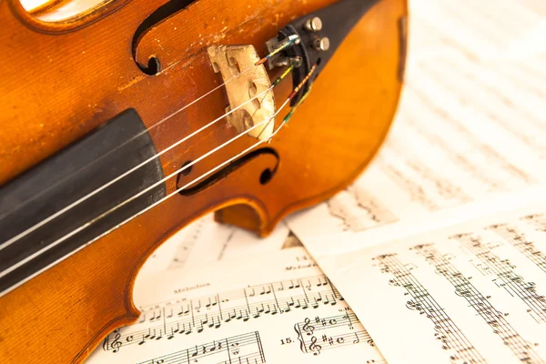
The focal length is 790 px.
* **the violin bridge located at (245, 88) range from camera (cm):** 38.3
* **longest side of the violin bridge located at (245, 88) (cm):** 4.9
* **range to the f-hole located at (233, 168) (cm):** 41.1
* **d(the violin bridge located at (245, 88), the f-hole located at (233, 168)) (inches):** 1.9
